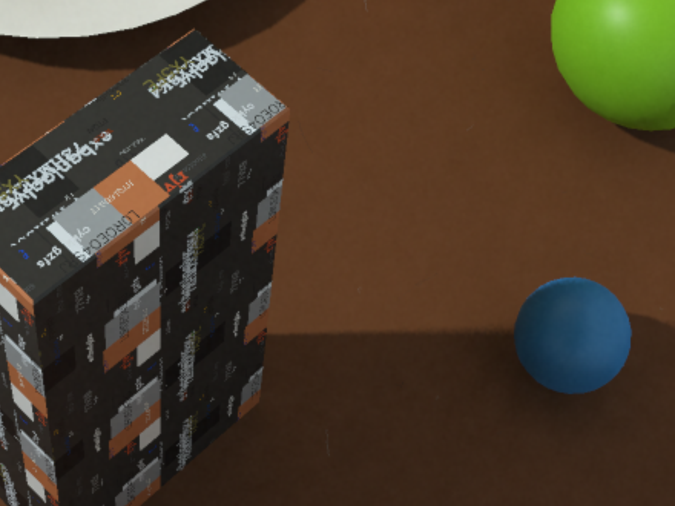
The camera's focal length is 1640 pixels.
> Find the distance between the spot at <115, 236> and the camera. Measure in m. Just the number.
0.423
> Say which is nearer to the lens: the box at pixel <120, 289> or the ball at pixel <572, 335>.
box
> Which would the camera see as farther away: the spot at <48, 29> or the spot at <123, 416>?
spot at <48, 29>
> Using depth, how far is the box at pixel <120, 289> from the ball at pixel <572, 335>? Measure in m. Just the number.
0.200
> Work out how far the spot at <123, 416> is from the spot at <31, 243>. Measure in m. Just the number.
0.104
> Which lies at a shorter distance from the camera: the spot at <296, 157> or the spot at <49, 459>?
spot at <49, 459>
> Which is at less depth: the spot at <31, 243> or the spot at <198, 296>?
spot at <31, 243>
